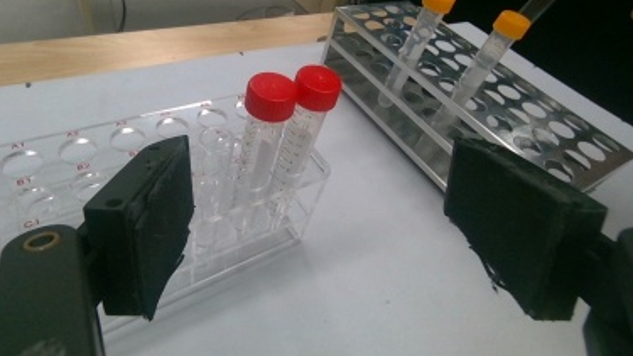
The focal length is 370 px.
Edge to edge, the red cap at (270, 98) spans 2cm.
